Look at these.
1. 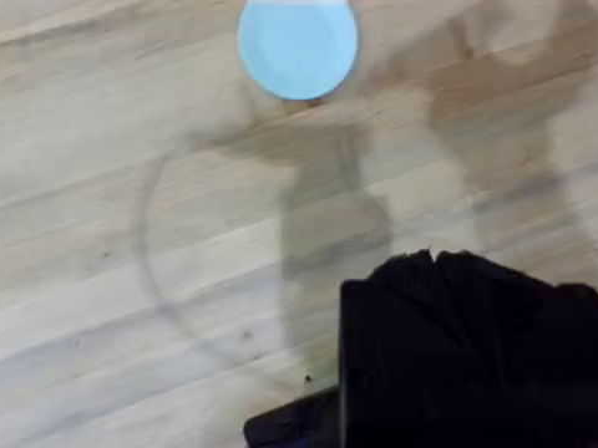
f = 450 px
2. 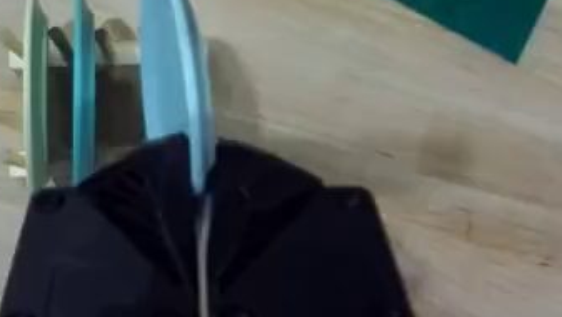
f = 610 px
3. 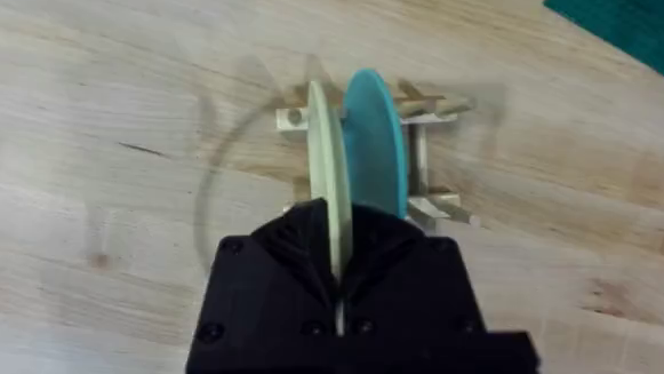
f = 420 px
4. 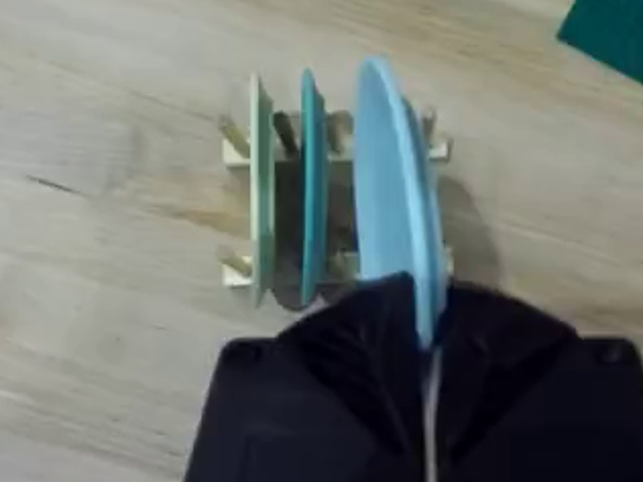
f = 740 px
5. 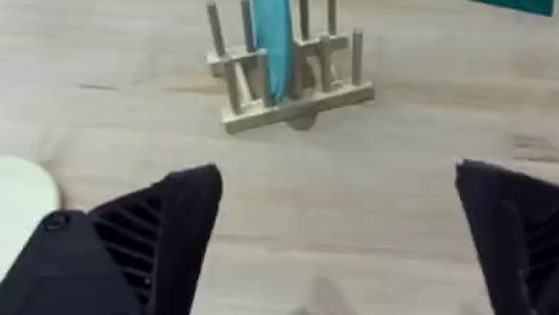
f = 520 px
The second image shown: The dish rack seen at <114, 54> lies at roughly 363 mm from the camera.
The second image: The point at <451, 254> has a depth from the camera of 417 mm.
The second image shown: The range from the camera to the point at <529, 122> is 432 mm.
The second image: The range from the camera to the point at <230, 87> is 398 mm.
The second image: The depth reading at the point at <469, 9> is 426 mm.
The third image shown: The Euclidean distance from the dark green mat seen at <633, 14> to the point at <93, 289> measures 442 mm.
